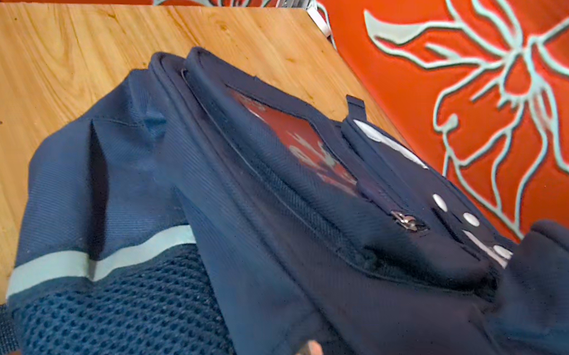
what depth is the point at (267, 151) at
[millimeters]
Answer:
Roughly 212 mm.
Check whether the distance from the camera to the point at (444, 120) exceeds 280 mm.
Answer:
Yes.
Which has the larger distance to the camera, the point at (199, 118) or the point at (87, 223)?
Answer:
The point at (199, 118).
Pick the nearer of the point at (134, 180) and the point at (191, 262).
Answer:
The point at (191, 262).
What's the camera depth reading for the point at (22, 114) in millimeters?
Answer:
Roughly 311 mm.
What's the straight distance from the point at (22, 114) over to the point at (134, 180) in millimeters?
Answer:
Roughly 190 mm.
